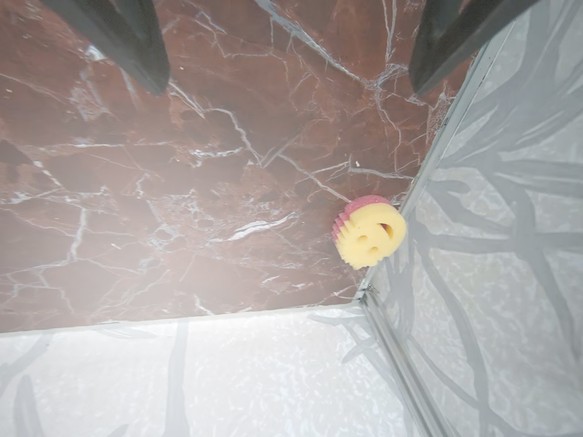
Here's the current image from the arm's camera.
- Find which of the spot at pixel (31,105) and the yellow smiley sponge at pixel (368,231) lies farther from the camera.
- the yellow smiley sponge at pixel (368,231)
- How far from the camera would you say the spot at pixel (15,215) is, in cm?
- around 26 centimeters
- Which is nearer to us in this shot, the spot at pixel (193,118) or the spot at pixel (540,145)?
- the spot at pixel (193,118)
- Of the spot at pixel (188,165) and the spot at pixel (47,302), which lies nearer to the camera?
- the spot at pixel (188,165)
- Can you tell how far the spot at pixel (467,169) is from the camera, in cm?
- around 36 centimeters
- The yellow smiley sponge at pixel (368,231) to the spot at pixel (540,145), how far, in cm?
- around 21 centimeters
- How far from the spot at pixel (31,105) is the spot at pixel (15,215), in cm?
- around 12 centimeters
